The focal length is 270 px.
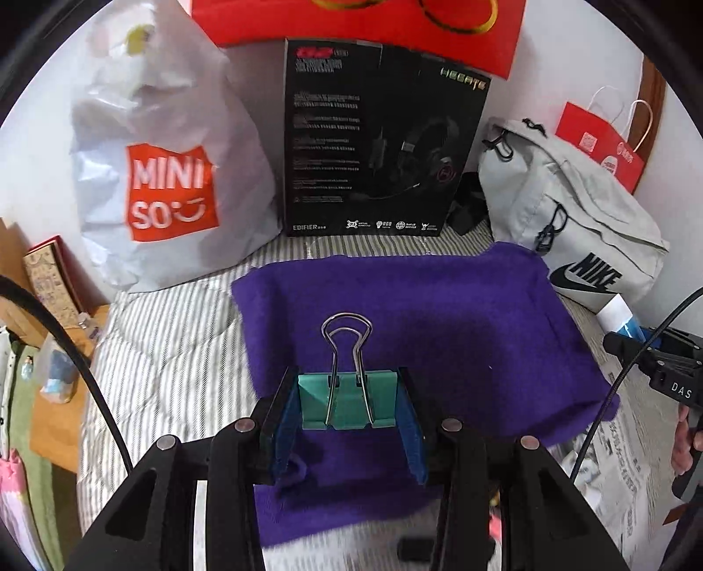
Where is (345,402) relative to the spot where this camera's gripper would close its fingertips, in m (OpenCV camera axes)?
(-0.001, 0.006, -0.022)

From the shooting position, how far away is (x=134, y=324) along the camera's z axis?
22.4 cm

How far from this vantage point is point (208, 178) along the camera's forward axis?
16.2 cm

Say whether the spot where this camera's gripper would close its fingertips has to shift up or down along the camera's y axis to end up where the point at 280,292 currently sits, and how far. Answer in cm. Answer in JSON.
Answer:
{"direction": "up", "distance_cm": 4.6}

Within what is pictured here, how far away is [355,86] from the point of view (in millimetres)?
189

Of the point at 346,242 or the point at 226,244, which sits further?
the point at 346,242

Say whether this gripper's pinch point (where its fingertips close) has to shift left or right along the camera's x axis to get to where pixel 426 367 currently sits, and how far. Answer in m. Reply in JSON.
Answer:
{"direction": "right", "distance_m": 0.070}

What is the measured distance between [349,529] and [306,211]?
31.2cm

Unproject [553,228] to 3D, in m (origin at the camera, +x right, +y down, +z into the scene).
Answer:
(0.249, -0.093, 0.246)

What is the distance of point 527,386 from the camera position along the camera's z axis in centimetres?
21.6

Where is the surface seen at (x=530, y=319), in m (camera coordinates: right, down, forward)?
(0.220, 0.017, 0.269)

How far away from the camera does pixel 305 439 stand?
0.584 ft

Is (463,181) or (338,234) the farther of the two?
(463,181)

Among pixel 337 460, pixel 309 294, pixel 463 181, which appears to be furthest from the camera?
pixel 463 181

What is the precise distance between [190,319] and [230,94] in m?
0.210

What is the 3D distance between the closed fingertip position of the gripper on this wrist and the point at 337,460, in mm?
87

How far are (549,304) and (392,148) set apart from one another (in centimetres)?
26.1

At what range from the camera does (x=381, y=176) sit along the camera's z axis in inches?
10.79

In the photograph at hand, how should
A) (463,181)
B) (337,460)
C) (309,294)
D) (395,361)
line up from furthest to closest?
(463,181) > (309,294) > (395,361) > (337,460)

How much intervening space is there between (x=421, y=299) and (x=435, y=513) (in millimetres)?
203

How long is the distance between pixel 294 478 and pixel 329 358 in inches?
4.16

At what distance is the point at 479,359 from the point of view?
233 millimetres

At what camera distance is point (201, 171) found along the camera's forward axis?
156mm

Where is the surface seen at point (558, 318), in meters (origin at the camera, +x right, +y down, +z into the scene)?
(0.253, 0.016, 0.250)

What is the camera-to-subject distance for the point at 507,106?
0.275 metres

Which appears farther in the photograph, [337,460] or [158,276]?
[158,276]

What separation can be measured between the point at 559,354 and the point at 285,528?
0.321 m
